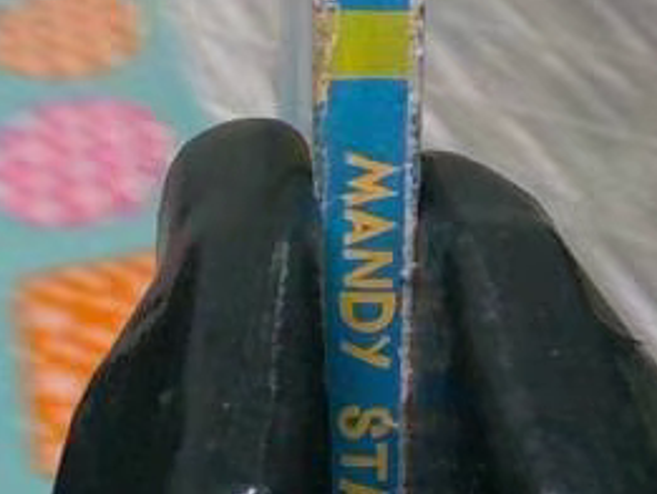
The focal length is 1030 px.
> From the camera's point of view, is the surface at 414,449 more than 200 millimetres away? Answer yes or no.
No.
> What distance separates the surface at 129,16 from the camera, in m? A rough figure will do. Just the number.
0.80
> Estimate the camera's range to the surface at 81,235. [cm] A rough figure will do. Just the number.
63
